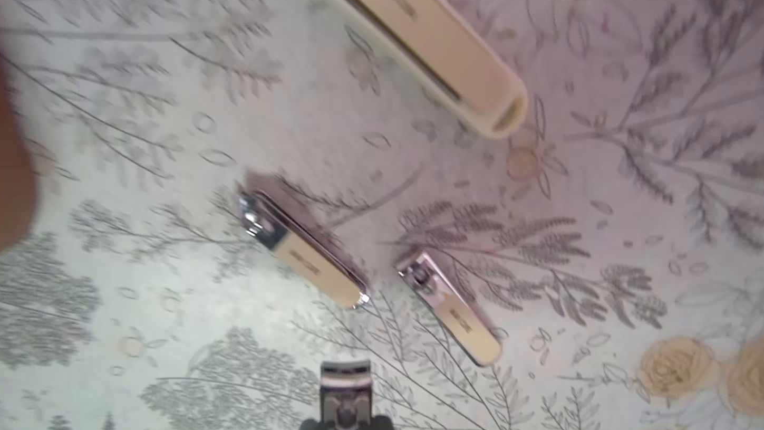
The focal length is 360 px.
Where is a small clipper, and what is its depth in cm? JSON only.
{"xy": [274, 229], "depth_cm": 12.2}
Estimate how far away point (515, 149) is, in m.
0.124
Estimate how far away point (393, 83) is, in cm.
11.9
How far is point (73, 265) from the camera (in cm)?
13.8
